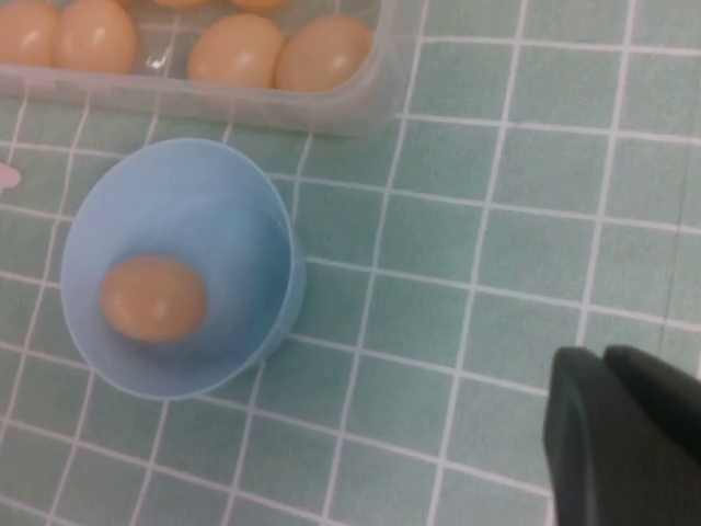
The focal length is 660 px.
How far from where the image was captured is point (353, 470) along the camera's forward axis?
0.994ft

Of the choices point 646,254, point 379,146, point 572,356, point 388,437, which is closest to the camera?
point 572,356

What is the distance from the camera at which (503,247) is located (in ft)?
0.972

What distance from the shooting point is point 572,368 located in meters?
0.106

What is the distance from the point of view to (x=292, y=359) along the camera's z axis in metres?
0.321

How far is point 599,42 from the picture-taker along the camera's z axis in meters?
0.296

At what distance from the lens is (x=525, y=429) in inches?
11.10

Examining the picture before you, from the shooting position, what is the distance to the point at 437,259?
1.002 ft

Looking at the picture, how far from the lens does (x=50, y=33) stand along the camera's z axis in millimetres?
369

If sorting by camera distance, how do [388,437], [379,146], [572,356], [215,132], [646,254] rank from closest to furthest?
1. [572,356]
2. [646,254]
3. [388,437]
4. [379,146]
5. [215,132]

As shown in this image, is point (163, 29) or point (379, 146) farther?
point (163, 29)

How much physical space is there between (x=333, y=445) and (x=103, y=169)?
0.666 feet

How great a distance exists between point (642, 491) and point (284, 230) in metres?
0.266

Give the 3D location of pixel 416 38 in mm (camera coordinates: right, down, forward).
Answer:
(37, -114, 326)

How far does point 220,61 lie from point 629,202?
7.67 inches

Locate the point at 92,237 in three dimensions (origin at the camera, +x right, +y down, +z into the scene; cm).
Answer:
(-12.4, -1.7, 33.2)

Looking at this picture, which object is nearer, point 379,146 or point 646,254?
point 646,254

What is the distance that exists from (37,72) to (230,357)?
18.0 centimetres

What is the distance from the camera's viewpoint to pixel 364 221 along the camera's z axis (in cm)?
32.0

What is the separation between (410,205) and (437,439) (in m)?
0.108

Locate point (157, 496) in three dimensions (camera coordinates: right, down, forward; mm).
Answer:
(-92, 113, 333)

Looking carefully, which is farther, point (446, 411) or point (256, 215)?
point (256, 215)

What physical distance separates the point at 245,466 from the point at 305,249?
10.9 centimetres
